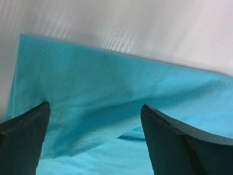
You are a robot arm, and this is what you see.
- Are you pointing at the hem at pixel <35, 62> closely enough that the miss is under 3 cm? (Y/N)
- N
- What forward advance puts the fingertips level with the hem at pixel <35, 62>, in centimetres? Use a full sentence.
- In the pointing direction, the distance still to close between the jaws and the hem at pixel <35, 62> is 2.0 cm.
